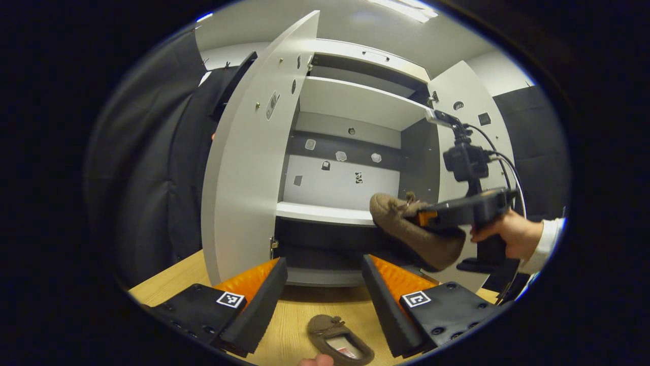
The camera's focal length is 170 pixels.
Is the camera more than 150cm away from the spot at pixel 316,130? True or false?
false
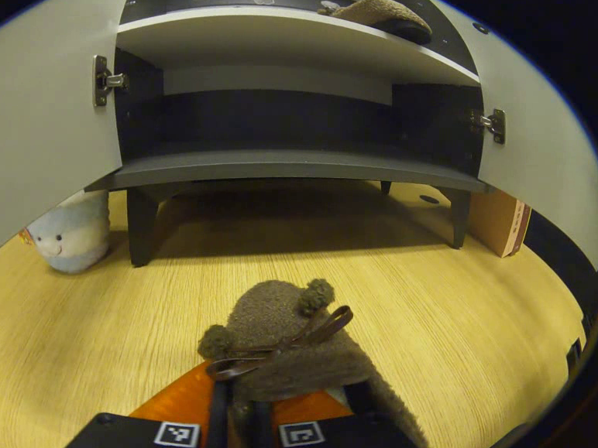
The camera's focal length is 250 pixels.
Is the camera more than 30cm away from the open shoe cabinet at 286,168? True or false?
false
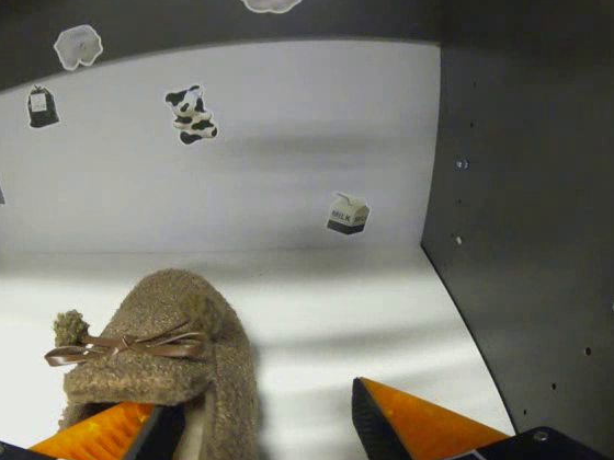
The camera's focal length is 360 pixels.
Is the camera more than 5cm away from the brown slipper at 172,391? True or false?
true
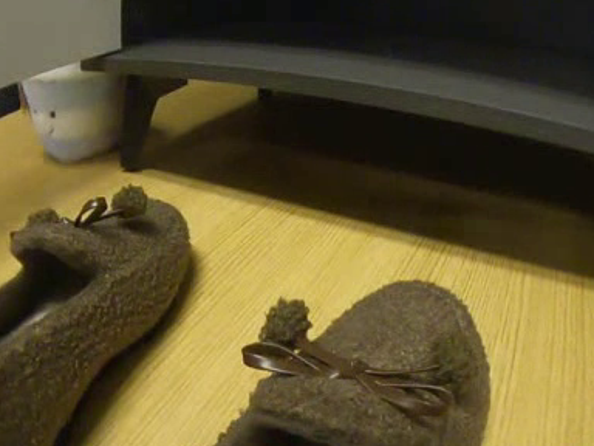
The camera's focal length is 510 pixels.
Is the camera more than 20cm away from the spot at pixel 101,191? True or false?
true
